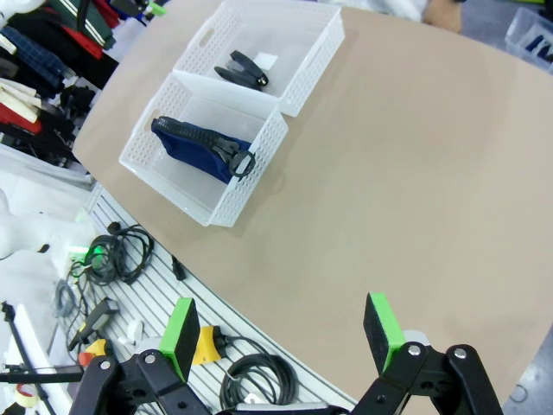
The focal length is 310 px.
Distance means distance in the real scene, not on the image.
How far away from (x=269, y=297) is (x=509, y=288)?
345 mm

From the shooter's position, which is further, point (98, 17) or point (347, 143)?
point (98, 17)

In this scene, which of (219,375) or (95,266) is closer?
(219,375)

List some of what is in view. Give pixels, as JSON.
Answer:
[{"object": "floor rack", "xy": [173, 311]}]

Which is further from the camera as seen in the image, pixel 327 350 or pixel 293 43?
pixel 293 43

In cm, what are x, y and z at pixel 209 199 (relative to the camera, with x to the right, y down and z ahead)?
(-11.9, -2.6, 54.8)

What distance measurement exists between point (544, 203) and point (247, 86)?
538mm

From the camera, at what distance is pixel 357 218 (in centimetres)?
43.4

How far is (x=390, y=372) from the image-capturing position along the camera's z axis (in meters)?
0.084

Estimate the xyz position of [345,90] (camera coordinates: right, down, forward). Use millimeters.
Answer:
(114, -206, 488)

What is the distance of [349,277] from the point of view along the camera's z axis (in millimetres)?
419

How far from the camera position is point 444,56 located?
42.6 cm

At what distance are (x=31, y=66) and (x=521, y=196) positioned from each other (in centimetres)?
205.2

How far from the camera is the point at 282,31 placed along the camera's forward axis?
1.889 feet

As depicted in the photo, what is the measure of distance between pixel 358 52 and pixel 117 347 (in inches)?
36.09

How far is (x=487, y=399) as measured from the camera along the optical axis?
2.57 inches

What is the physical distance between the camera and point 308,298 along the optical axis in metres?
0.436

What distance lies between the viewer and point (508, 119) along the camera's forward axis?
365mm
